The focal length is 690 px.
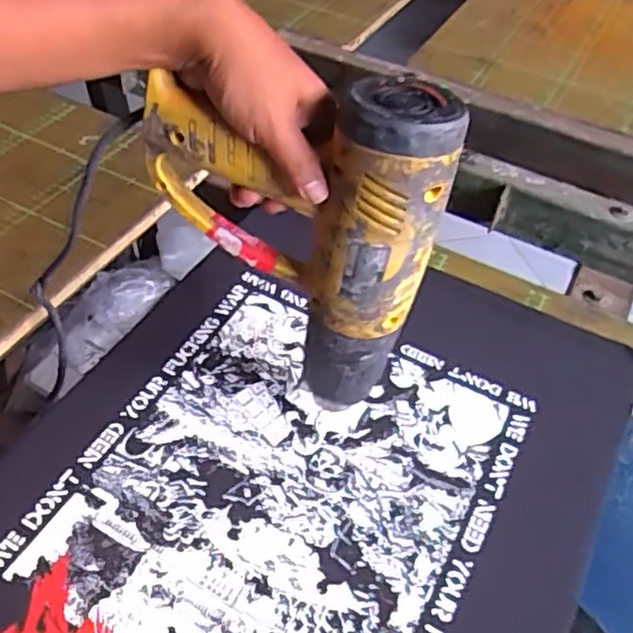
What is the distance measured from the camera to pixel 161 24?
0.356 m

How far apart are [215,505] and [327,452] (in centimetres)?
9.6

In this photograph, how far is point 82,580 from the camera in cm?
43.6

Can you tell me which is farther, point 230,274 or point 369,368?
point 230,274

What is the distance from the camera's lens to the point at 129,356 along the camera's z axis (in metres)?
0.577

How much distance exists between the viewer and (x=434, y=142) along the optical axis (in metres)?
0.371

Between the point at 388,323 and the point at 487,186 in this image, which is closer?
the point at 388,323

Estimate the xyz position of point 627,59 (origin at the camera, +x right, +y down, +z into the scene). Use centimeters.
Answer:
(43.1, -36.0, 103.6)

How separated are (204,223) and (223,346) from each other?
0.162 meters

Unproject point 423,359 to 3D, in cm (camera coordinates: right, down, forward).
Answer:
(9.0, 3.8, 61.0)

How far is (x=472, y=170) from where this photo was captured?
741 millimetres

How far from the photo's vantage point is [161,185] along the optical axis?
44.2 centimetres

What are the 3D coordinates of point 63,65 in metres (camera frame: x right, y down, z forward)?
(-0.132, -0.129, 0.349)

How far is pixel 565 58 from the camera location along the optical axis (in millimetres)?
1024

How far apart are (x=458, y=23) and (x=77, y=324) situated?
2.907ft

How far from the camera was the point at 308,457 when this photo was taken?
52.5 centimetres

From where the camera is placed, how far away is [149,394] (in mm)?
545

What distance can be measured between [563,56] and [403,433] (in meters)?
0.721

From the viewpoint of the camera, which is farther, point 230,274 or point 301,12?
point 301,12

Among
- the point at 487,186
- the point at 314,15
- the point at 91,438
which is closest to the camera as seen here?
the point at 91,438

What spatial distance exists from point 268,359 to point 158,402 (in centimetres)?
10.1

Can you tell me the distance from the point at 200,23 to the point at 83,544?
336mm

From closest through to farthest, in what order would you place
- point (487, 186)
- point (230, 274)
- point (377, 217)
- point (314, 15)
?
point (377, 217) → point (230, 274) → point (487, 186) → point (314, 15)
